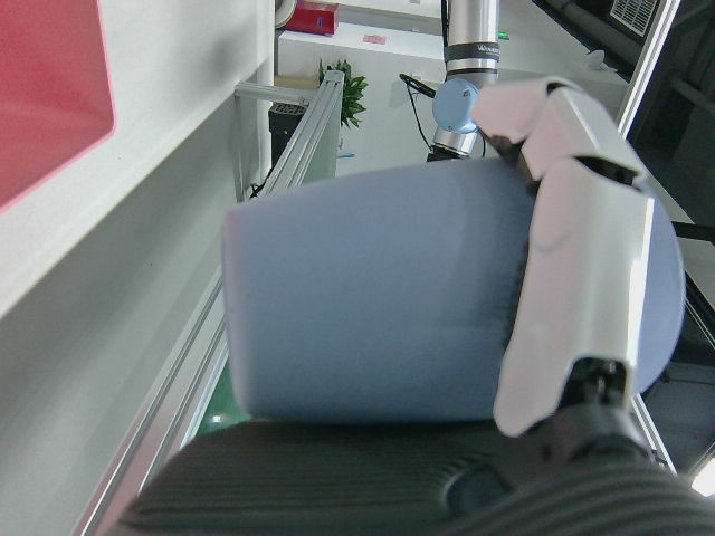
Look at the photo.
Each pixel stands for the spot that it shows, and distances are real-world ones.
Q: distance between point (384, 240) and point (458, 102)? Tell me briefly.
They're about 0.730 m apart.
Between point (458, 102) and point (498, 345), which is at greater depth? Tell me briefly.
Point (458, 102), by depth.
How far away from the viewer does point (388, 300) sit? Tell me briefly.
Somewhere near 0.106 m.
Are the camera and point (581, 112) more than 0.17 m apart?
no
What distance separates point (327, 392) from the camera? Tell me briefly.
Approximately 0.110 m.
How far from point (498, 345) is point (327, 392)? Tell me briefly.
Somewhere around 0.037 m.
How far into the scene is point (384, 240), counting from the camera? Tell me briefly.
0.108 m, roughly.
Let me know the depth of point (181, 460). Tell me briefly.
Around 0.094 m.
